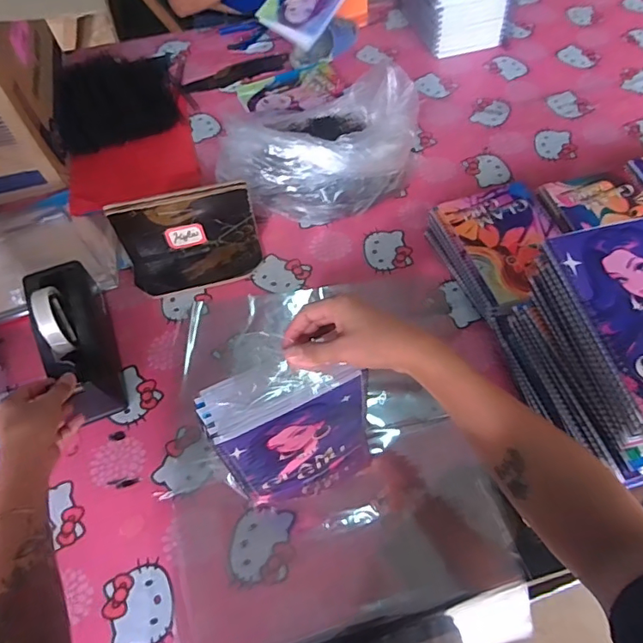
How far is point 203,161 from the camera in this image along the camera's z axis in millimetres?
936

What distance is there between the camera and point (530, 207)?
0.78 meters

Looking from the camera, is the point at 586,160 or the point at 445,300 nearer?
the point at 445,300

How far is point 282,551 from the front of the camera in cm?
58.3

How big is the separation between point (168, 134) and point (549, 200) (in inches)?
27.78

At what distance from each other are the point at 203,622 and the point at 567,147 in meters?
0.94

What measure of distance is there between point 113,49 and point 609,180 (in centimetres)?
104.5

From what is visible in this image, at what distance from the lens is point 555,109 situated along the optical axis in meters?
0.98

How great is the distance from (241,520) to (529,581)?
0.33 metres

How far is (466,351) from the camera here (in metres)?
0.70

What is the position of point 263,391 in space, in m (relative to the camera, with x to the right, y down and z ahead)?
(-0.053, 0.065, 0.469)

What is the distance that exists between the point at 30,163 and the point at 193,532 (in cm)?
64.6

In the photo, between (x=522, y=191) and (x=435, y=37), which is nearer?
(x=522, y=191)

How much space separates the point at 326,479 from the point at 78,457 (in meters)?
0.32

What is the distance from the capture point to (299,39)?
100.2 cm

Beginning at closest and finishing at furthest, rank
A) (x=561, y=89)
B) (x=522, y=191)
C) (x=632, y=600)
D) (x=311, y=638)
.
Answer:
(x=632, y=600) → (x=311, y=638) → (x=522, y=191) → (x=561, y=89)

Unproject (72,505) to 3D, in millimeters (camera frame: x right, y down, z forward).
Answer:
(-300, 222, 624)

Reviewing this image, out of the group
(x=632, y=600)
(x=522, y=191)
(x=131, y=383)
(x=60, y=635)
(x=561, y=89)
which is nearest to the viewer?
(x=632, y=600)

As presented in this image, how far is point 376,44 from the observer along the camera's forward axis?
1.14 m

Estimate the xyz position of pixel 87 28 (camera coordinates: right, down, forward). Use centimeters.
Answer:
(-98.2, -123.2, 215.2)

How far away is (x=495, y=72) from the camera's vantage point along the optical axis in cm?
105.0

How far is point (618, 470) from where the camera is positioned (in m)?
0.48

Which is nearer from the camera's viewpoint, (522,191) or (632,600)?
(632,600)
